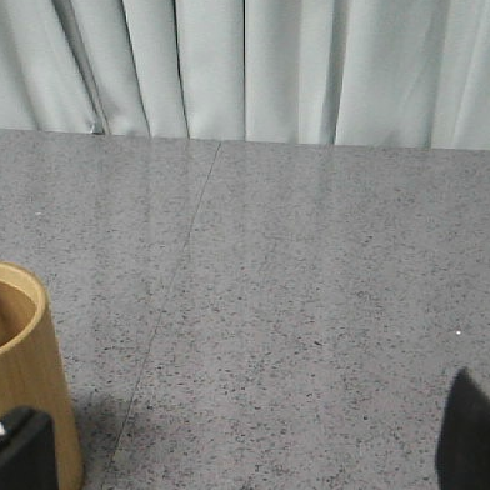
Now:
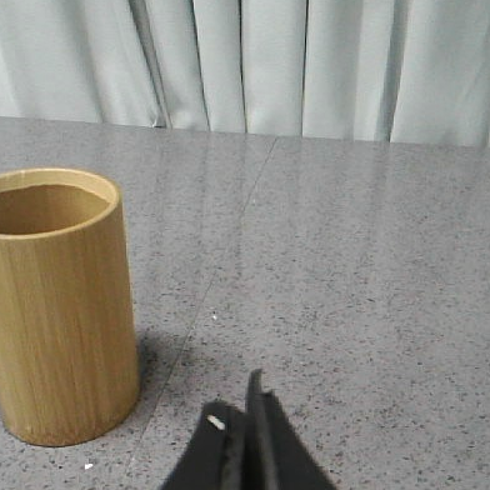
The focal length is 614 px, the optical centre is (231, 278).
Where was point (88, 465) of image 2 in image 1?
out of view
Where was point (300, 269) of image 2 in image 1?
[246, 308]
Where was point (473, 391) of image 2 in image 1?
[417, 449]
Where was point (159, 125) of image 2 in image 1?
[97, 132]
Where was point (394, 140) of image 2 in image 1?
[338, 143]
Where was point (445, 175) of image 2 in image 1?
[389, 184]
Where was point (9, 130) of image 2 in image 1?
out of view
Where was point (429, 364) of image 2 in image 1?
[374, 418]
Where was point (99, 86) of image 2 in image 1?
[30, 92]
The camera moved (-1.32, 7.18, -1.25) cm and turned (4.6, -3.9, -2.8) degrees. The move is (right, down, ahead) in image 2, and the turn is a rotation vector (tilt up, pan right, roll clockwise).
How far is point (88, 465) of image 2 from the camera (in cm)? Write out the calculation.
In image 1: out of view, so can't triangulate
Estimated depth ≈ 32.6 cm
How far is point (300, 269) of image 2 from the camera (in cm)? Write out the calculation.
In image 1: (246, 308)
Lens distortion: small
With the camera's turn undone = (246, 308) rotated by (-4.6, 3.9, 2.8) degrees = (286, 360)
Shift in y = 360 − 269 = 91 px
Pixels from centre = 360 − 278 = 82 px
Depth = (focal length × move down − pixels from centre × move ahead) / shift = (614 × 7.18 − 82 × (-1.25)) / 91 = (4408.52 − (-102.5)) / 91 = 4511.02 / 91 = 49.6 cm
